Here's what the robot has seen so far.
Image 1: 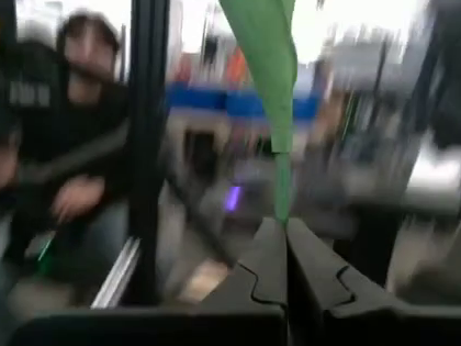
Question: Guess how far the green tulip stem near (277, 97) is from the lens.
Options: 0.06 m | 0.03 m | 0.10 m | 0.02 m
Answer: 0.10 m

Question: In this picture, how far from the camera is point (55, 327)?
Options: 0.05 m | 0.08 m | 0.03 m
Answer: 0.03 m

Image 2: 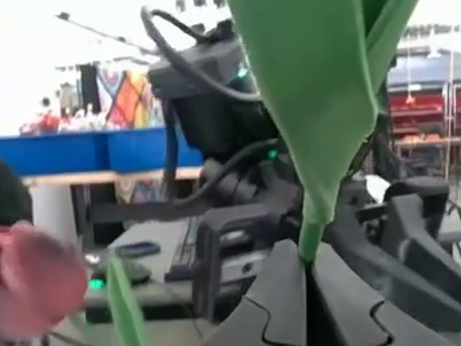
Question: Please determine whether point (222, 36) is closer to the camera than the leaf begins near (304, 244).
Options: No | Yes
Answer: No

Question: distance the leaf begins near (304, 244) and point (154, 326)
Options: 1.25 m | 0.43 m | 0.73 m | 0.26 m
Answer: 0.73 m

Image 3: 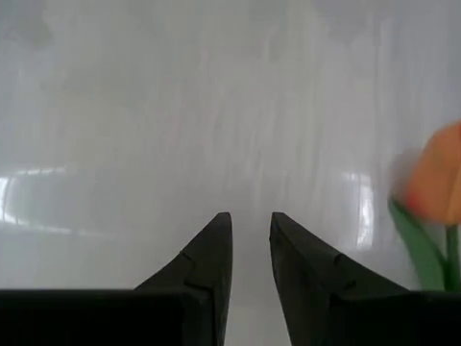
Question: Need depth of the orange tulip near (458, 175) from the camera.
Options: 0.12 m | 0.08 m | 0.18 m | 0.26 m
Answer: 0.12 m

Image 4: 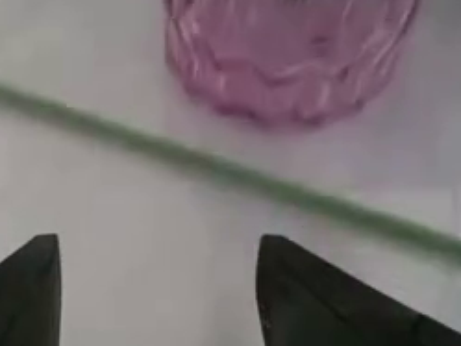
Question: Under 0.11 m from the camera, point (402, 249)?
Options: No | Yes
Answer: No

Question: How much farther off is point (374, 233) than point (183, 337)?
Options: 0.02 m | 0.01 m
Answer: 0.02 m

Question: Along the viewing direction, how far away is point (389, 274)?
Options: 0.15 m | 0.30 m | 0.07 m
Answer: 0.15 m

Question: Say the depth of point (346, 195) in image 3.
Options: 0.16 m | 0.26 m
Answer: 0.16 m

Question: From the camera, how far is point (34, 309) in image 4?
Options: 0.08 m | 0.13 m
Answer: 0.08 m

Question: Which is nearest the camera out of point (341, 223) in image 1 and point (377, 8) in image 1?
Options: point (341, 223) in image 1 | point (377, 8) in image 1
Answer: point (341, 223) in image 1

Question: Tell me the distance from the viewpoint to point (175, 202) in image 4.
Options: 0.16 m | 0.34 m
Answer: 0.16 m

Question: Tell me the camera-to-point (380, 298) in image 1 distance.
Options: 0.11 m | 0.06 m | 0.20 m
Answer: 0.06 m

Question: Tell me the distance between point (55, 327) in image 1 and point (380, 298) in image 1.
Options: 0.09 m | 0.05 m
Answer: 0.05 m

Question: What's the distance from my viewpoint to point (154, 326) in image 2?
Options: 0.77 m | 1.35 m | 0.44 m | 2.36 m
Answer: 0.77 m

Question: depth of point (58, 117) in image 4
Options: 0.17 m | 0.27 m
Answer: 0.17 m

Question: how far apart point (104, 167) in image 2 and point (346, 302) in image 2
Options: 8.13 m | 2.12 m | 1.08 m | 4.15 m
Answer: 2.12 m

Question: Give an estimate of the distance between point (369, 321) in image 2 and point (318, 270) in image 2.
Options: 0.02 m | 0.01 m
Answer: 0.02 m

